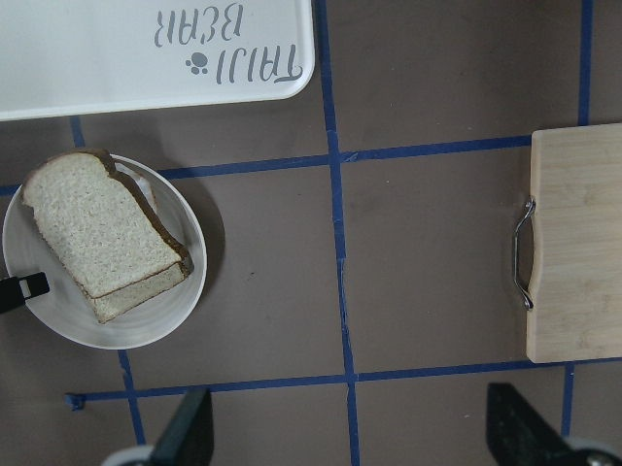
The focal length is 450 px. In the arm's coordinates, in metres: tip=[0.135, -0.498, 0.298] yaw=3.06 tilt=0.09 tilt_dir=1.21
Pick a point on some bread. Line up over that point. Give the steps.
Bread: pixel (95, 218)
Where the gripper would land: (333, 236)
Offset right in the picture ~ -0.224 m
Offset up in the picture ~ 0.026 m
Picture right, in the arm's axes = (cos(yaw), sin(yaw)) = (cos(3.06), sin(3.06)) = (-0.997, 0.082)
Picture up, in the arm's axes = (-sin(yaw), cos(yaw)) = (-0.082, -0.997)
Move = offset right * picture right + offset up * picture up = -0.224 * (-0.997, 0.082) + 0.026 * (-0.082, -0.997) = (0.221, -0.044) m
New position = tip + move = (0.135, -0.498) + (0.221, -0.044) = (0.356, -0.542) m
Length of the move = sqrt(0.221**2 + (-0.044)**2) = 0.225 m
Lined up to begin with (within 0.02 m)? 0.225 >= 0.02, so no
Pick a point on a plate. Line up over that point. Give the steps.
Plate: pixel (63, 310)
Where the gripper would land: (333, 236)
Offset right in the picture ~ -0.280 m
Offset up in the picture ~ -0.073 m
Picture right, in the arm's axes = (cos(yaw), sin(yaw)) = (cos(3.06), sin(3.06)) = (-0.997, 0.082)
Picture up, in the arm's axes = (-sin(yaw), cos(yaw)) = (-0.082, -0.997)
Move = offset right * picture right + offset up * picture up = -0.280 * (-0.997, 0.082) + (-0.073) * (-0.082, -0.997) = (0.285, 0.050) m
New position = tip + move = (0.135, -0.498) + (0.285, 0.050) = (0.420, -0.448) m
Length of the move = sqrt(0.285**2 + 0.050**2) = 0.289 m
Lined up to begin with (within 0.02 m)? 0.289 >= 0.02, so no
